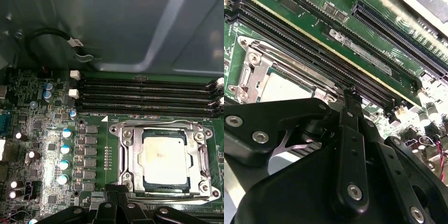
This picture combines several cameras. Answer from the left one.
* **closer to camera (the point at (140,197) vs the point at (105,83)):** The point at (140,197)
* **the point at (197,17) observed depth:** 13.2 cm
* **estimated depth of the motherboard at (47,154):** 17.0 cm
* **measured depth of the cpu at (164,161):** 16.9 cm
